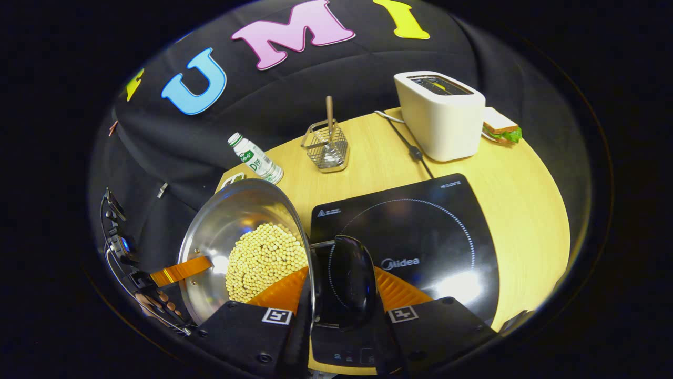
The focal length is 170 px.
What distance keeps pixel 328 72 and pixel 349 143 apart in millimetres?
340

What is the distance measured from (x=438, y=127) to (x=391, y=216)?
7.41 inches

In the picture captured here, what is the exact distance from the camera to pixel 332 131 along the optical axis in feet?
1.170

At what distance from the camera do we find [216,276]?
0.193 metres

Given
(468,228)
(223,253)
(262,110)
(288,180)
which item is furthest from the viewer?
(262,110)

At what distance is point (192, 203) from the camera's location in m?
0.739

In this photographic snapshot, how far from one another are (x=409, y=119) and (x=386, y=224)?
0.297 m

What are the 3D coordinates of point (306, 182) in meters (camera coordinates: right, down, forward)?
(-0.079, -0.031, 0.431)

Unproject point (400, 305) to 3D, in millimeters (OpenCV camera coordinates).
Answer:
(35, 70, 69)

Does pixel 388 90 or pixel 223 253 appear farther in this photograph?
pixel 388 90

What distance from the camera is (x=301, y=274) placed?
0.116 meters

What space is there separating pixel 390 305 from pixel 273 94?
0.730 metres

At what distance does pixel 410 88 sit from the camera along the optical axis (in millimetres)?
236

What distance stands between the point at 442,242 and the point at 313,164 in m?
0.390

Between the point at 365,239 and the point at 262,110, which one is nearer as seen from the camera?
the point at 365,239

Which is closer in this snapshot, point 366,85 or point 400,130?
point 400,130

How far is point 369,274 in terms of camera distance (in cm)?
9.5

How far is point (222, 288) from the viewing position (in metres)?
0.182

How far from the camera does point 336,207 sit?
0.284 metres

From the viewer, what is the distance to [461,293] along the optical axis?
0.125m

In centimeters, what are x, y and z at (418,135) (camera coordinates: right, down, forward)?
(17.7, -14.5, 32.3)

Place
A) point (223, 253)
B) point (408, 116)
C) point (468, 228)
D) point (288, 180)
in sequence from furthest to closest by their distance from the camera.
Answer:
point (288, 180), point (408, 116), point (223, 253), point (468, 228)

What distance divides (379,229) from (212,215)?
0.844 feet
